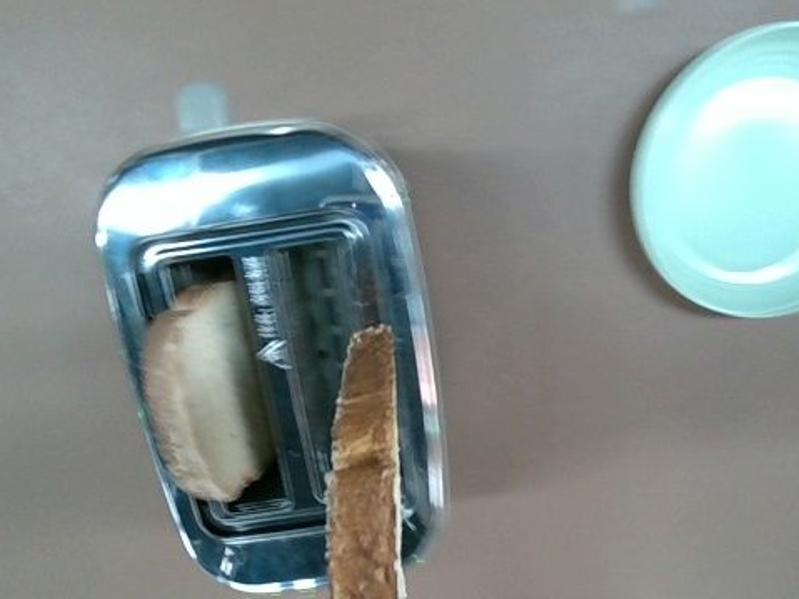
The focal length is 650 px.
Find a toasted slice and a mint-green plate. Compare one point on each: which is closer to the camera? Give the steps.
Toasted slice: at (201, 376), depth ~ 30.2 cm
Mint-green plate: at (779, 161), depth ~ 46.8 cm
Compare the depths: 30.2 < 46.8
Closer to the camera: toasted slice
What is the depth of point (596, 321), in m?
0.510
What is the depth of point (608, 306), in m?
0.507
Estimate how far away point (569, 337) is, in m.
0.514
